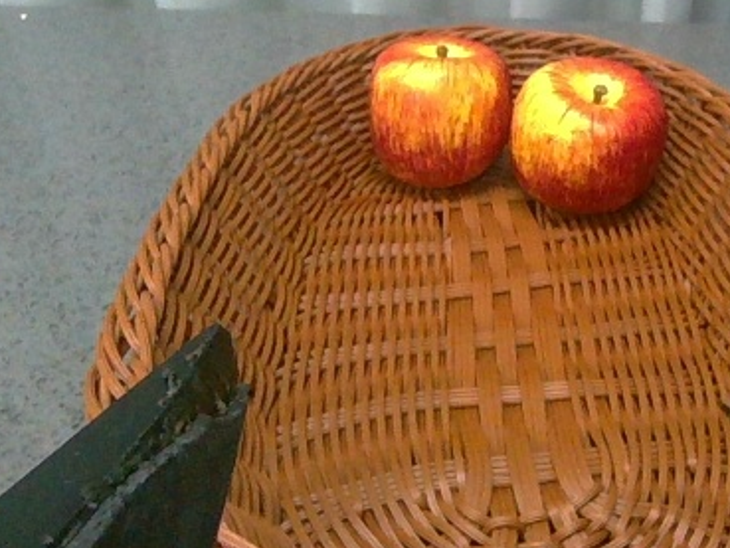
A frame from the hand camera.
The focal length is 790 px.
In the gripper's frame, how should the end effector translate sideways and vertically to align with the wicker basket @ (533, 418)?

Move the gripper 0.009 m to the right and 0.140 m down.

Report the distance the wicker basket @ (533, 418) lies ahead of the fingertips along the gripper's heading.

0.114 m ahead.

